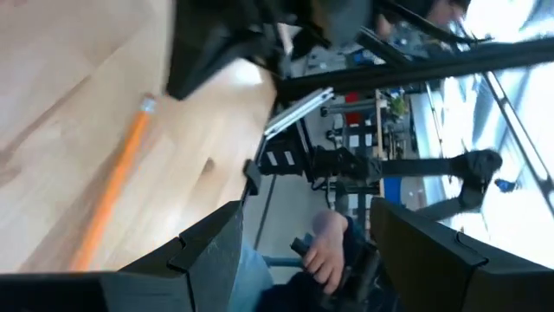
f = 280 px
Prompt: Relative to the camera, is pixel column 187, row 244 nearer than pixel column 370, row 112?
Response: Yes.

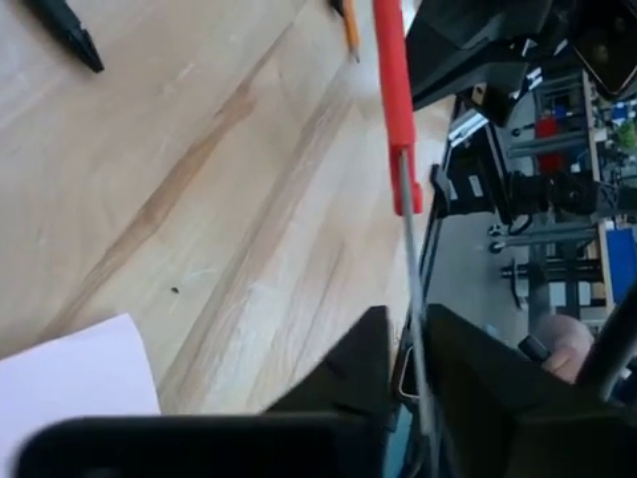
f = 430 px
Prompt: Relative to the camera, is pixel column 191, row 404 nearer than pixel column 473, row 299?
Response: Yes.

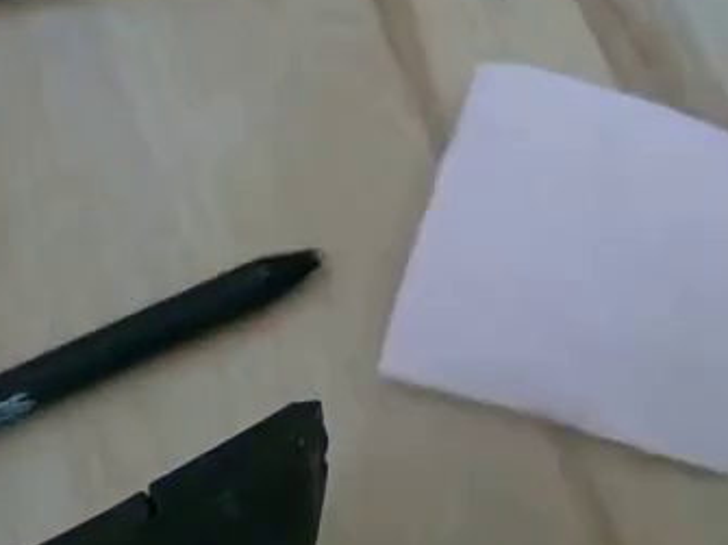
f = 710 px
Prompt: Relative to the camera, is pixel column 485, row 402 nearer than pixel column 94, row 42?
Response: Yes.

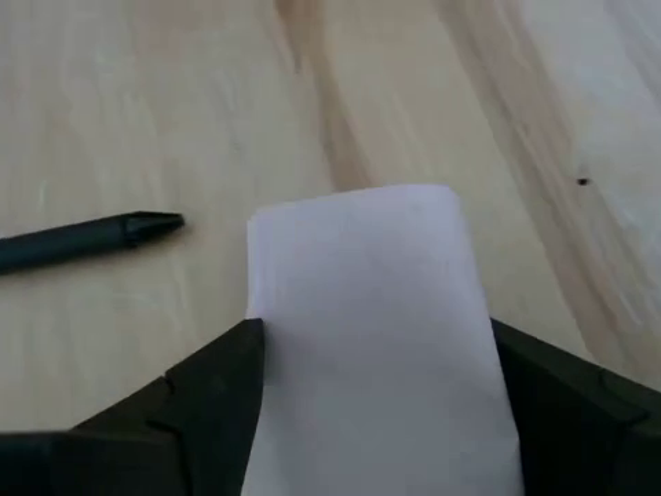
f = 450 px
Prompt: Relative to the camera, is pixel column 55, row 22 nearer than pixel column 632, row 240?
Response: No.

